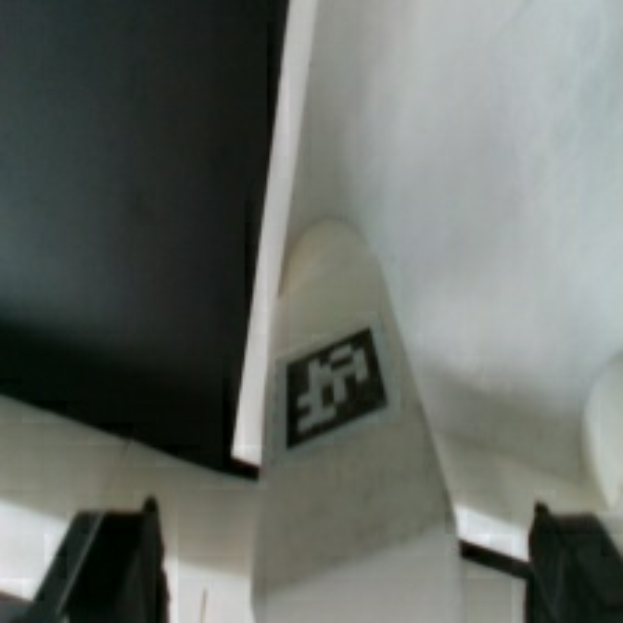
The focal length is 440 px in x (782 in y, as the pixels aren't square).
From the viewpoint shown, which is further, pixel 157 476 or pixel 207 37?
pixel 157 476

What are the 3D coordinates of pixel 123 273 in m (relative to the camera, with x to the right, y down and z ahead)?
(-0.065, -0.006, 0.149)

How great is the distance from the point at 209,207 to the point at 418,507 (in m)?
0.100

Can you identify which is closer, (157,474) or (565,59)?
(565,59)

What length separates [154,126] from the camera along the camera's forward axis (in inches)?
5.47

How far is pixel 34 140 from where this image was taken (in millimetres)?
138

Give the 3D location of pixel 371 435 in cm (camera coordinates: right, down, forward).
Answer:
(1.0, 1.3, 7.9)

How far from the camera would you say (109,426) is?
0.531 feet

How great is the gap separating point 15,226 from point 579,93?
0.603 feet

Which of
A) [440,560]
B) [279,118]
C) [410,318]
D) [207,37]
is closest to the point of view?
[440,560]

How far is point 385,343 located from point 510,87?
0.076 meters

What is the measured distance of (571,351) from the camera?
160 mm

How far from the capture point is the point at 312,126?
0.138 m

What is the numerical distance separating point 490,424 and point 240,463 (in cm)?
9.5

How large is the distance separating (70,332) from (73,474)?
0.027 meters

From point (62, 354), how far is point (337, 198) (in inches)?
3.98

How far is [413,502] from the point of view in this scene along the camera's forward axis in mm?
68

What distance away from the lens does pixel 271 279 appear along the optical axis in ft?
0.398

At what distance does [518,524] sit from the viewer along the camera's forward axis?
15.0cm

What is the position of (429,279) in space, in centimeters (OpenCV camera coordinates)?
(3.9, -0.5, 15.2)

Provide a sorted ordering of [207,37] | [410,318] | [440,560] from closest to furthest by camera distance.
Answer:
[440,560]
[207,37]
[410,318]

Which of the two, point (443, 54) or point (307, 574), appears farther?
point (443, 54)

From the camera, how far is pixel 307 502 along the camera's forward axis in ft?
0.244
